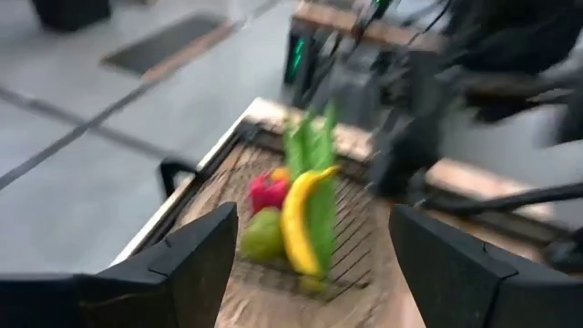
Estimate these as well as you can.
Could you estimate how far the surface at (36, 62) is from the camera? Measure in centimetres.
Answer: 220.1 centimetres
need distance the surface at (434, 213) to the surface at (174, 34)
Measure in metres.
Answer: 2.945 metres
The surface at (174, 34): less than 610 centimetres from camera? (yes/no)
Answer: yes
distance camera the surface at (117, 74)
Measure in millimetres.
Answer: 2228 millimetres
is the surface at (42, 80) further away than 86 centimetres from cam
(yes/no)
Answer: yes
